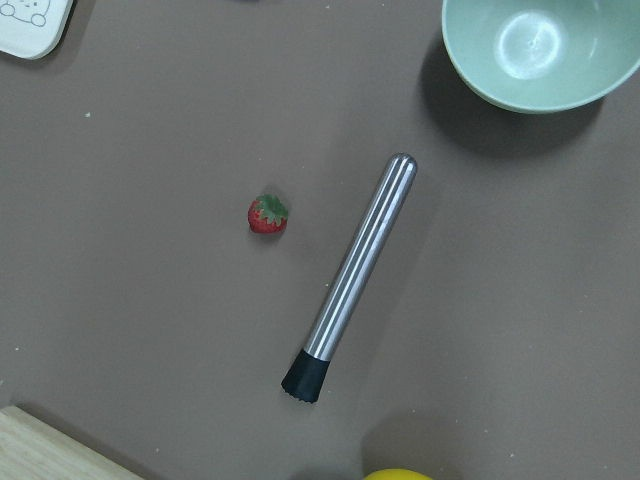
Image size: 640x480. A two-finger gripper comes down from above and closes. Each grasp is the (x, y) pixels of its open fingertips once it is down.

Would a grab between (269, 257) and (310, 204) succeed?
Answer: No

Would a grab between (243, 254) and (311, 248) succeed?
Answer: No

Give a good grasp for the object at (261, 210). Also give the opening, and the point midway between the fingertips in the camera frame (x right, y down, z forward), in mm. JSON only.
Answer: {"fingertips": [[264, 247], [279, 184]], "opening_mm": 54, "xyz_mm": [-41, -19, 387]}

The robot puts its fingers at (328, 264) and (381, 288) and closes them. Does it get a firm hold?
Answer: Yes

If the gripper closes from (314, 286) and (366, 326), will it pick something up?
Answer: Yes

